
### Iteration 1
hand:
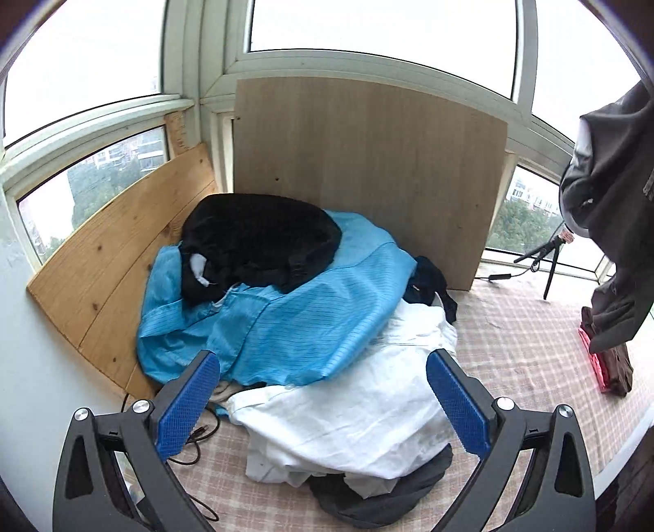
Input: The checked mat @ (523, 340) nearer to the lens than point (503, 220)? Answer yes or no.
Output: Yes
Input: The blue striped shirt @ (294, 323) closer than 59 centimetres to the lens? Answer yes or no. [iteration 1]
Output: Yes

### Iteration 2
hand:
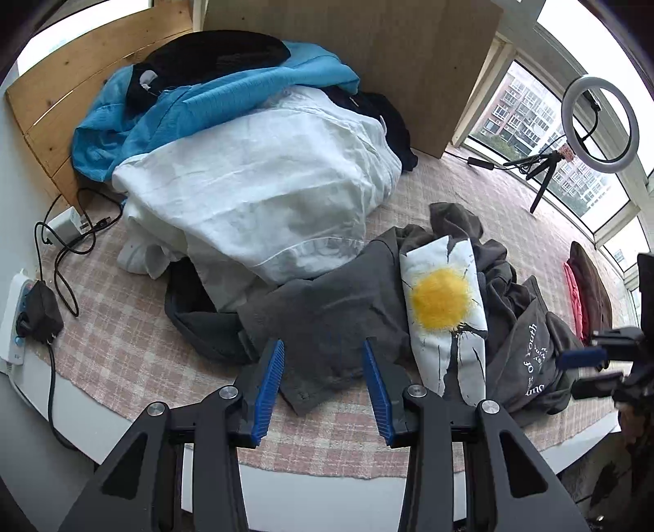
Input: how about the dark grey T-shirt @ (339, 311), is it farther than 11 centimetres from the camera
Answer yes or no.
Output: Yes
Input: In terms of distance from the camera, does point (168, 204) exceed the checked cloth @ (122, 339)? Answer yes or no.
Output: No

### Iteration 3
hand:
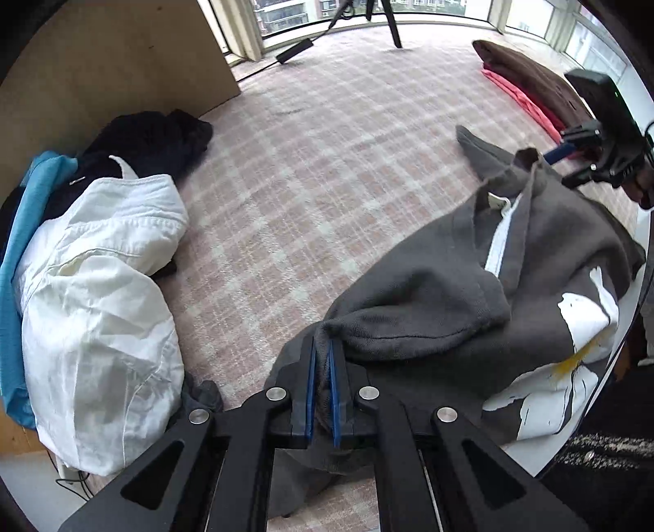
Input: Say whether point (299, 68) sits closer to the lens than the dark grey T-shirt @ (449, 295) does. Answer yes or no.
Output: No
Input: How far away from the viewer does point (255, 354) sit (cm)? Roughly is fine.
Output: 20 centimetres
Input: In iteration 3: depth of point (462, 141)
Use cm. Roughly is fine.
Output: 22 centimetres
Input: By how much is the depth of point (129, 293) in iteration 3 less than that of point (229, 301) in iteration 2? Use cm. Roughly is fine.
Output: 7 centimetres
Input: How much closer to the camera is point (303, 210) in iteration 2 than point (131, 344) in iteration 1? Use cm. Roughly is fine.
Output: 6 centimetres
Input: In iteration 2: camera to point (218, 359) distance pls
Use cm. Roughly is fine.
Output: 19 centimetres
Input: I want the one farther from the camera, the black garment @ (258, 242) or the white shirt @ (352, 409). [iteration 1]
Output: The black garment
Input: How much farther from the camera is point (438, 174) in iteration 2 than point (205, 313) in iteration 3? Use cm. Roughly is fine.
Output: 21 centimetres
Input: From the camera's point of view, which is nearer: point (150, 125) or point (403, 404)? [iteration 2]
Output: Point (403, 404)
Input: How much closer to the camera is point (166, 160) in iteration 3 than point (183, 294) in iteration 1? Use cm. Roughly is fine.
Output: 9 centimetres
